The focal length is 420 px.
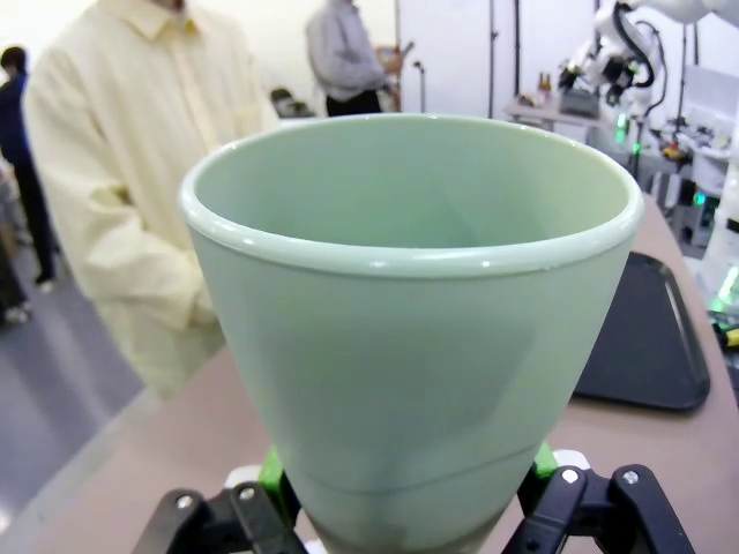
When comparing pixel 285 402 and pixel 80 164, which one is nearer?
pixel 285 402

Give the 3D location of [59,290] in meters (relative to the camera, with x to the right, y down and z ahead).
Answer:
(-2.187, 0.041, 2.395)

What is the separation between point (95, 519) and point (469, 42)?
362.7 cm

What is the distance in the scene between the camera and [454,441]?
6.9 centimetres

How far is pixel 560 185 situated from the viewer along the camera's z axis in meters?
0.09

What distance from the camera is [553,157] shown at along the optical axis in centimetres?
9.5

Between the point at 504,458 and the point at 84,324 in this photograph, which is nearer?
the point at 504,458

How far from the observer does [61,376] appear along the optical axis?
1666mm

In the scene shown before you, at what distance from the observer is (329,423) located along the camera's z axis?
0.226 ft

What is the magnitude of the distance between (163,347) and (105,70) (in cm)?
45.6

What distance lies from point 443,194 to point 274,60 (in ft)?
13.92

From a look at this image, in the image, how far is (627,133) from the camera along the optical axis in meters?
1.98

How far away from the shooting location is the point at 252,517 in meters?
0.09

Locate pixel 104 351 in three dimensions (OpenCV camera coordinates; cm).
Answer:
(-136.4, 34.4, 184.5)

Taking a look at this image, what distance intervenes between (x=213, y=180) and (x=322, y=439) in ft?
0.18

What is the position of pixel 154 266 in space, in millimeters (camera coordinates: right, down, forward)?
(-298, -25, 529)

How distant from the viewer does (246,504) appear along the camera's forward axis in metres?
0.09

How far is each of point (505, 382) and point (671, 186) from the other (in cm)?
253.4

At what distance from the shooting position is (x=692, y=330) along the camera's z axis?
1.374 feet

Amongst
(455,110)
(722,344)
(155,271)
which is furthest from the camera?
(455,110)

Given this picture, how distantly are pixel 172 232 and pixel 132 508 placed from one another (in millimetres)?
410

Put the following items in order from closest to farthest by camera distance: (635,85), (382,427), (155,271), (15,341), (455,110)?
1. (382,427)
2. (155,271)
3. (635,85)
4. (15,341)
5. (455,110)

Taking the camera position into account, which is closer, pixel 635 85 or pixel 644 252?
pixel 644 252
